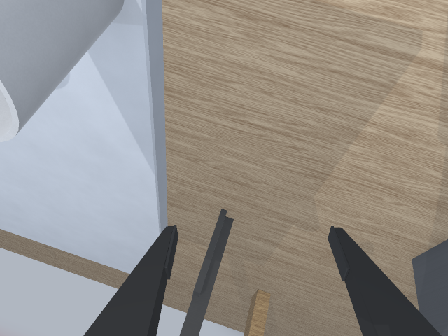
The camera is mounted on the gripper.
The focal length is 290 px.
(1) Distance from the spot at (x=194, y=235) to the cup located at (x=11, y=54)? Round it.
Solution: 200 cm
(2) Distance from the spot at (x=102, y=194) to the spot at (x=337, y=1)? Round it.
Solution: 74 cm
(3) Distance from the spot at (x=266, y=296) to the spot at (x=268, y=295)? Round it.
Solution: 2 cm
(4) Distance from the spot at (x=85, y=184) to the spot at (x=316, y=286)? Round it.
Solution: 208 cm
(5) Compare the depth of the cup located at (x=11, y=54) and the spot at (x=337, y=1). Which is farther?
Solution: The spot at (x=337, y=1)
(6) what is distance of the spot at (x=316, y=286) to the camera
Round it.
Solution: 210 cm
(7) Estimate the camera's range to the spot at (x=266, y=296). Round it.
Solution: 246 cm
